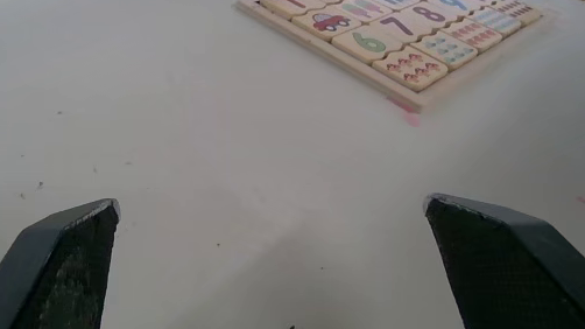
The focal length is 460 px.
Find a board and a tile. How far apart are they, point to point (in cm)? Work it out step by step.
Board: at (423, 7), depth ≈ 30.4 cm
Tile: at (408, 65), depth ≈ 24.1 cm
Offset across the image ≈ 6.2 cm
Depth offset = 30.4 - 24.1 = 6.3 cm
Straight-line distance = sqrt(offset across the image^2 + depth offset^2) = sqrt(6.2^2 + 6.3^2) = 8.8 cm
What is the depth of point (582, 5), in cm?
36.5
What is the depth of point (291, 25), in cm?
26.2
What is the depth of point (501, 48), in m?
0.280
